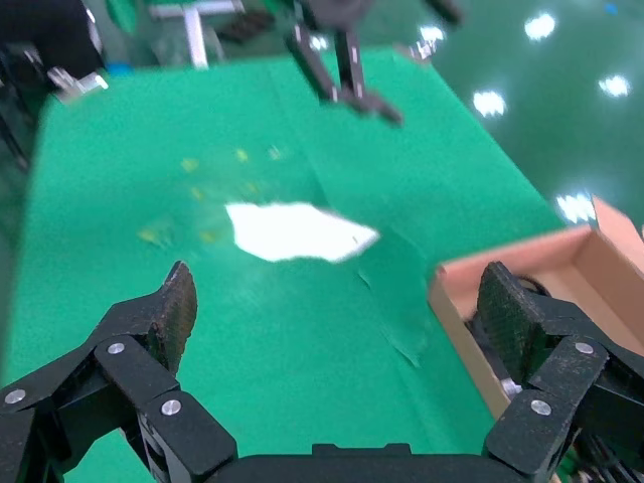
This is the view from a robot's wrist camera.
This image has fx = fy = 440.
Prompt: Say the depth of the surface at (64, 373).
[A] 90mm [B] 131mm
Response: A

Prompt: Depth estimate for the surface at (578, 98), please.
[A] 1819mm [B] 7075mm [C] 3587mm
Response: A

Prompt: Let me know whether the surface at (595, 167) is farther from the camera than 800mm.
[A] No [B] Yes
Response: B

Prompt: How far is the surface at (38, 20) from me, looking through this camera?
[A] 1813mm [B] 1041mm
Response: B

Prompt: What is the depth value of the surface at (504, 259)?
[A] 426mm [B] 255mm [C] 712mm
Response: A

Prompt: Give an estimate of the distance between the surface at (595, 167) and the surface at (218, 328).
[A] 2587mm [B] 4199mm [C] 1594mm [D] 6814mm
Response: C

